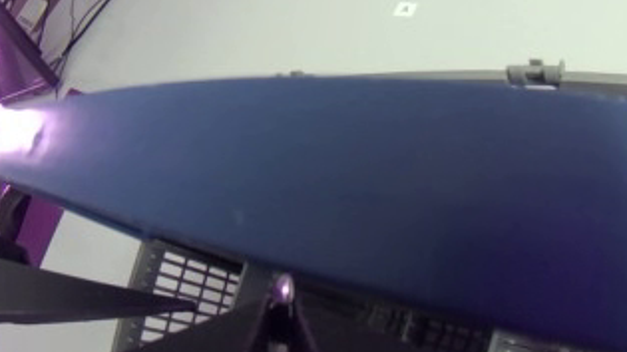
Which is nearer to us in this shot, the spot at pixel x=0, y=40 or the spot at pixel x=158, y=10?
spot at pixel x=158, y=10
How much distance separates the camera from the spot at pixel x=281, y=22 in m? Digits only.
0.404
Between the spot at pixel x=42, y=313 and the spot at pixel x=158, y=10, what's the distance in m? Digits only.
0.561
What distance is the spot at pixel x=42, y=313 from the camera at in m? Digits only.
0.114
